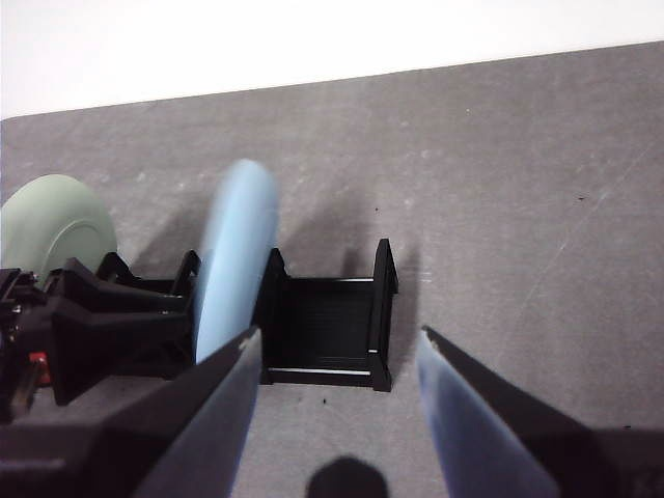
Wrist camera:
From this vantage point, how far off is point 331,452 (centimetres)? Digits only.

40.7

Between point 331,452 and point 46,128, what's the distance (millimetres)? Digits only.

814

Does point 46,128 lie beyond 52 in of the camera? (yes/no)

no

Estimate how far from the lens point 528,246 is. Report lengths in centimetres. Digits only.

49.2

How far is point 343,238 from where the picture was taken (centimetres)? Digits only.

55.5

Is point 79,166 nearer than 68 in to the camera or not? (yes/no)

yes

